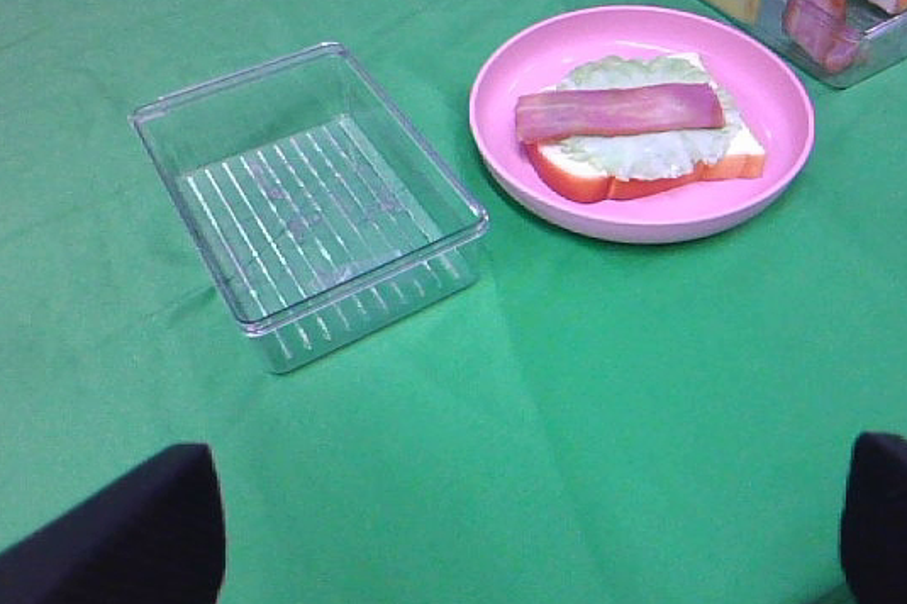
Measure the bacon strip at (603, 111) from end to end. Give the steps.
Physical span ≈ 12.5 cm
Endpoints: (515, 118), (718, 102)
Apparent span = √((718 - 515)² + (118 - 102)²) = 204 px
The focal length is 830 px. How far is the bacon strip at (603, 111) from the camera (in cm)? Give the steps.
Distance = focal length × physical span / apparent span = 830 × 12.5 / 204 = 50.9 cm
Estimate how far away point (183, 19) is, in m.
0.631
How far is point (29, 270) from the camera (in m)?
0.471
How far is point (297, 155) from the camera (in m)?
0.532
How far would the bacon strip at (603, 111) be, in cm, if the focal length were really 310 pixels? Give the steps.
Distance = focal length × physical span / apparent span = 310 × 12.5 / 204 = 19.0 cm
